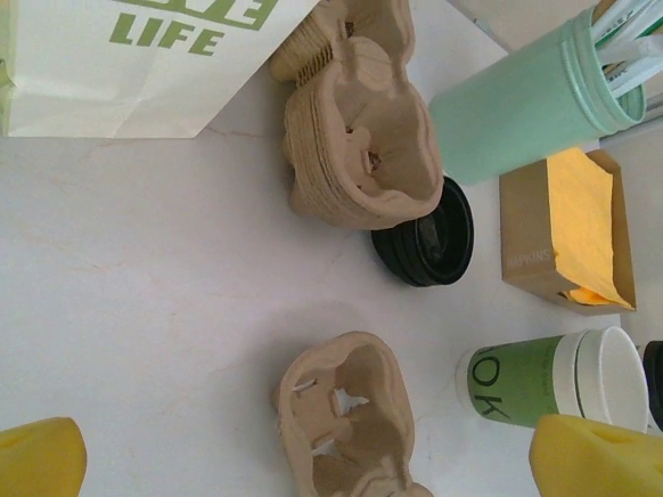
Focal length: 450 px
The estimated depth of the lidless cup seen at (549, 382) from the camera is 33.6cm.
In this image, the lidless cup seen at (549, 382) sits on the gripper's right.
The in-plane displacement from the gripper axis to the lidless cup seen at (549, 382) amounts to 18.7cm to the right and 14.8cm down.
